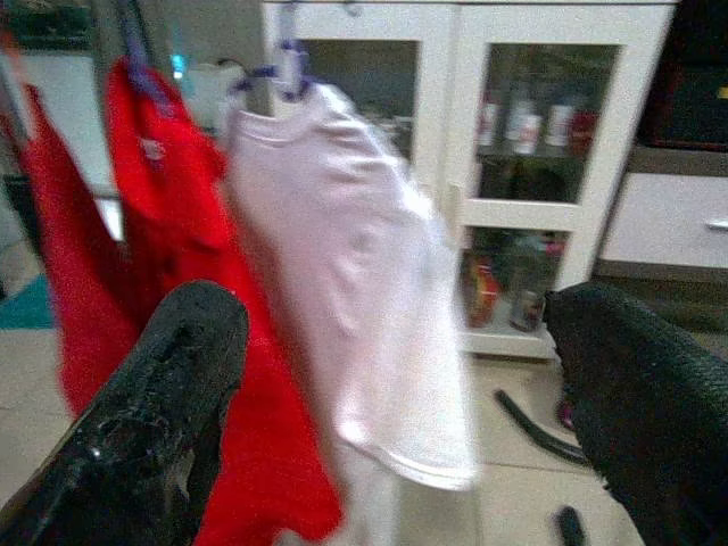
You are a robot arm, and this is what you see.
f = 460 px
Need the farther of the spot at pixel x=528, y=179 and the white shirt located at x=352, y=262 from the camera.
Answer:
The spot at pixel x=528, y=179
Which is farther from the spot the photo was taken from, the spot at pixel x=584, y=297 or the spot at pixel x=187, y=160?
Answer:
The spot at pixel x=187, y=160
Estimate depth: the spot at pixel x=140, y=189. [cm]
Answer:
35.0 cm
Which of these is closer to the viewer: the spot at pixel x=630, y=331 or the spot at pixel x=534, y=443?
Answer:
The spot at pixel x=630, y=331
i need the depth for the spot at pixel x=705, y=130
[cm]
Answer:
88.8 cm
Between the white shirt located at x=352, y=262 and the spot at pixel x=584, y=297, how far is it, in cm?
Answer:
22.7 cm
